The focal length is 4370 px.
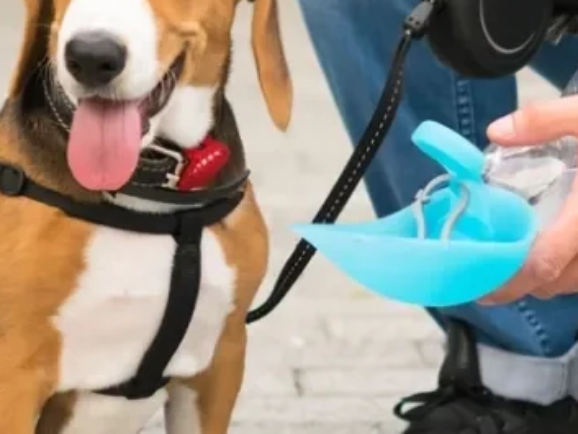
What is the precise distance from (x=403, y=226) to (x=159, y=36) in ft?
1.23

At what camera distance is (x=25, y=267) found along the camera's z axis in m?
4.85

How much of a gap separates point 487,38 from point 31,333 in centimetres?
87

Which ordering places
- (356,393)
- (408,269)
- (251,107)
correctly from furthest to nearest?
(251,107), (356,393), (408,269)

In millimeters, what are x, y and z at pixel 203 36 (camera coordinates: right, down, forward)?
(-96, -203, 4926)

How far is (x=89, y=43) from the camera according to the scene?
4.58 meters

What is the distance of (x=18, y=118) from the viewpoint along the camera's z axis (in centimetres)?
502

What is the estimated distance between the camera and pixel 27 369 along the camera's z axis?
489cm

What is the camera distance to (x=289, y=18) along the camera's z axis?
1331 cm

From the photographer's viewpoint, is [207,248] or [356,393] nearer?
[207,248]

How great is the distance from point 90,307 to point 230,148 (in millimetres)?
329

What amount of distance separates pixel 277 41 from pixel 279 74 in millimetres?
40

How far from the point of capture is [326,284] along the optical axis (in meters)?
8.35

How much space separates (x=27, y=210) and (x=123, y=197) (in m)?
0.11

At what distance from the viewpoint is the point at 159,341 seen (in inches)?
195

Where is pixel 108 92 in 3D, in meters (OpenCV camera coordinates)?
(-0.19, -0.13, 4.66)

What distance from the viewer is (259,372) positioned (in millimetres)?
7375

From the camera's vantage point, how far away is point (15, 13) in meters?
13.3

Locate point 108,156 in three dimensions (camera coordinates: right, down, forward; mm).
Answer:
(-195, -66, 4726)

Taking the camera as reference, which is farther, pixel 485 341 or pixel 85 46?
pixel 485 341

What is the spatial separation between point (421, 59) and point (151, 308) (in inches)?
42.9

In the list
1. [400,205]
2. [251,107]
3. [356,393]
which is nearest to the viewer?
[400,205]
